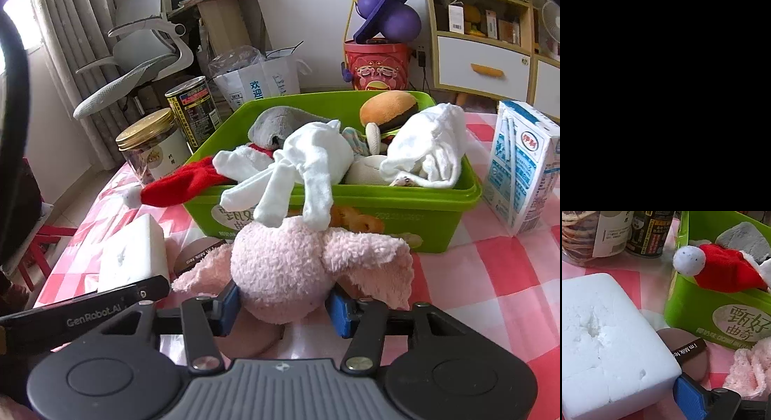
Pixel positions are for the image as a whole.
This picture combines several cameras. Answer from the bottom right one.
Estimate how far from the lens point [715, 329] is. 22.3 centimeters
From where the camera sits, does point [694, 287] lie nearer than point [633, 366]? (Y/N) N
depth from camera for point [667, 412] 17.3 centimeters
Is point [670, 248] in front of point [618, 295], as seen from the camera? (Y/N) N
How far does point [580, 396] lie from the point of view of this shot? 11.8 centimeters
